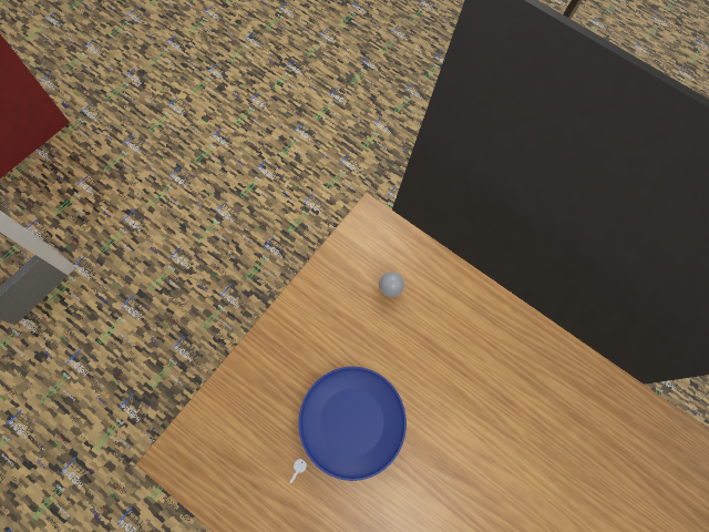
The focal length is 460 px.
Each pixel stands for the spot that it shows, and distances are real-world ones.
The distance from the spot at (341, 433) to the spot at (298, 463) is 11.8 cm.
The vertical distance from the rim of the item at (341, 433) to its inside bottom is 2.6 cm.
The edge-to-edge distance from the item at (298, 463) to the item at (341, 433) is 2.6 cm.
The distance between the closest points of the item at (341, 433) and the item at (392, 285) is 19.0 cm.
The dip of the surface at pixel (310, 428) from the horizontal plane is 26°.
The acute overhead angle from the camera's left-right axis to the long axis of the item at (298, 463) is 50°.
